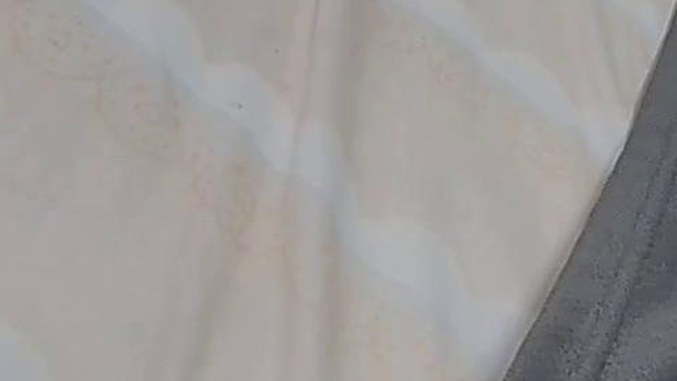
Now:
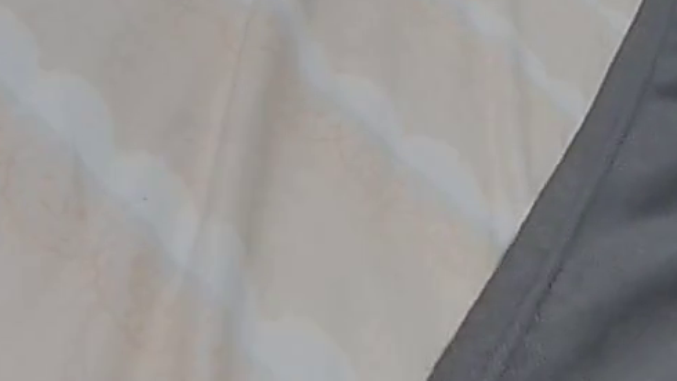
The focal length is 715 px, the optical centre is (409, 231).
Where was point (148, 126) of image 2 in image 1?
[236, 38]
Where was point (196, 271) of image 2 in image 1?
[296, 173]
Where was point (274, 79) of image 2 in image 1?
out of view
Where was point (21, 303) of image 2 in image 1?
[121, 208]
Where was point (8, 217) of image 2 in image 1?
[103, 127]
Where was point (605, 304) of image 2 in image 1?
out of view
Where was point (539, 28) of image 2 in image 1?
out of view
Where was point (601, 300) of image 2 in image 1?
out of view
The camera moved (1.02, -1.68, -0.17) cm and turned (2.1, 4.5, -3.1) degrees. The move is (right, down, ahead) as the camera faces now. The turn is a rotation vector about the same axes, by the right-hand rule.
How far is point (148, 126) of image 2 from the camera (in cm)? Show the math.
In image 1: (236, 38)
Lens distortion: too large to triangulate
Depth ≈ 16.0 cm
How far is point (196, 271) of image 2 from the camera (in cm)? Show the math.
In image 1: (296, 173)
Lens distortion: small
Corrected for the turn = (296, 173) rotated by (-2.1, -4.5, 3.1) degrees = (241, 191)
Shift in y = 191 - 271 = -80 px
Pixels from centre = 191 - 231 = -40 px
Depth = (focal length × move down - pixels from centre × move ahead) / shift = (715 × (-1.68) - (-40) × (-0.17)) / (-80) = (-1201.2 - 6.8) / (-80) = -1208 / (-80) = 15.1 cm
